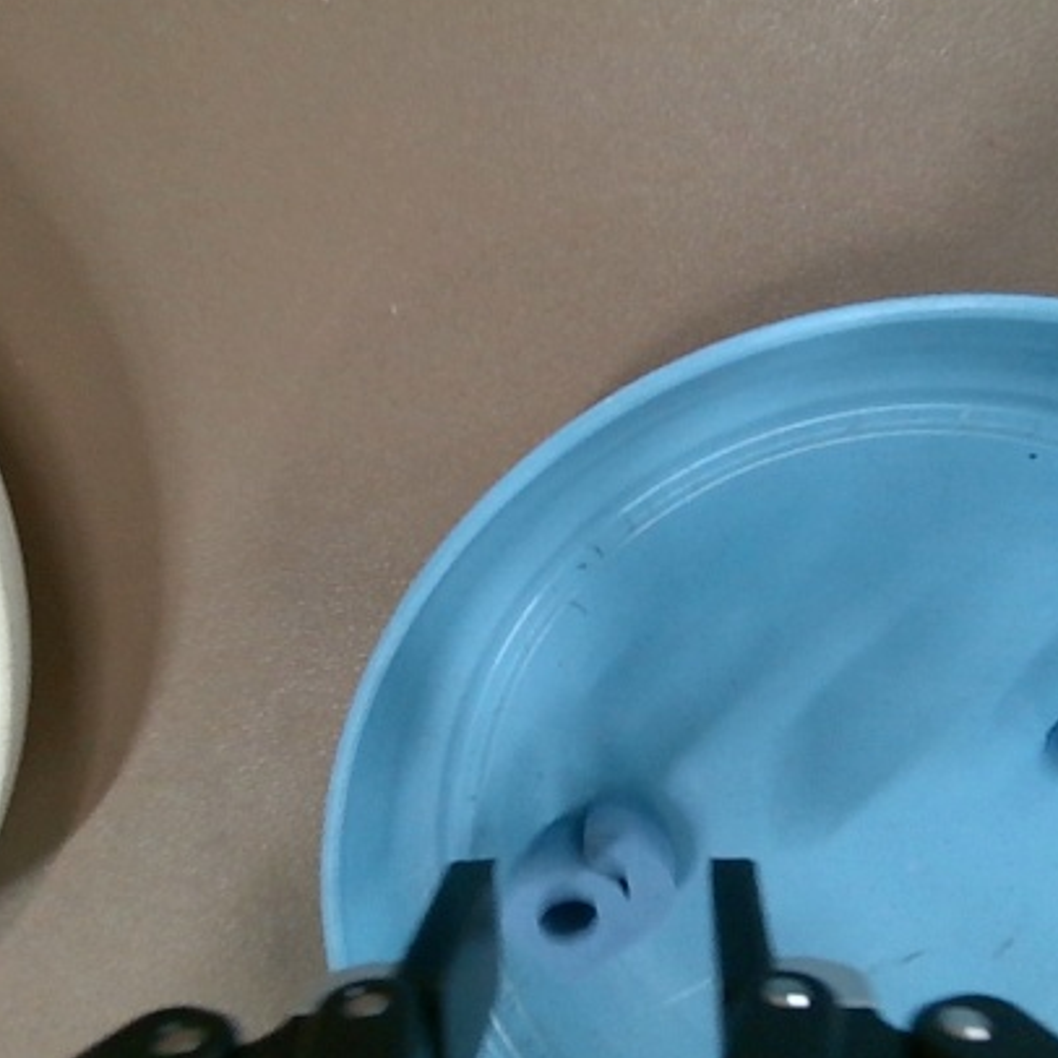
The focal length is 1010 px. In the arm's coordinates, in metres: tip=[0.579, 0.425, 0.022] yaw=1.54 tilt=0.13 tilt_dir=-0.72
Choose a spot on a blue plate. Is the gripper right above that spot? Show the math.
Blue plate: at (796, 595)
Spot straight below the gripper: (608, 869)
Gap right in the image ≈ 0.033 m
Gap up in the image ≈ 0.048 m
Image right, in the arm's axes = (cos(yaw), sin(yaw)) = (cos(1.54), sin(1.54)) = (0.031, 1.000)
Image up, in the arm's axes = (-sin(yaw), cos(yaw)) = (-1.000, 0.031)
Move = gap right × image right + gap up × image up = 0.033 × (0.031, 1.000) + 0.048 × (-1.000, 0.031) = (-0.047, 0.034) m
New position = tip + move = (0.579, 0.425) + (-0.047, 0.034) = (0.532, 0.459) m
Distance to move = √((-0.047)² + 0.034²) = 0.058 m
Lined up (within 0.02 m)? 0.058 ≥ 0.02, so no
